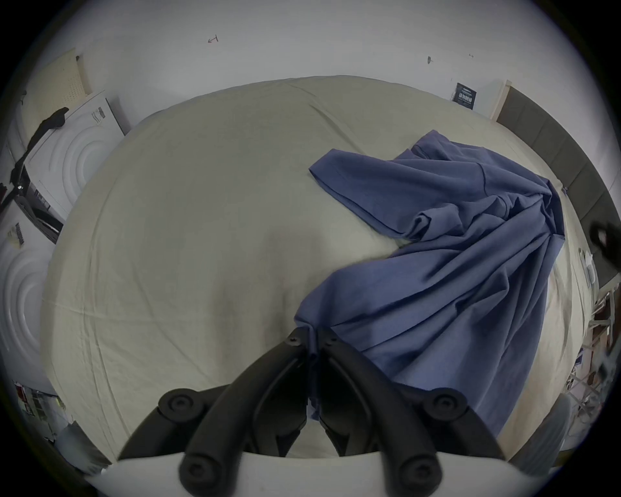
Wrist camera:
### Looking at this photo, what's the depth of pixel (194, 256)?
14.1 cm.

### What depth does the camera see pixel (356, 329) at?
12.2 cm.

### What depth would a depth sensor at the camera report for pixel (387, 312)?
12.4 cm.

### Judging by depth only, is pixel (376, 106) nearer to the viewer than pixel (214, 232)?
No.

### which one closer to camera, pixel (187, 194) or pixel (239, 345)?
Pixel (239, 345).

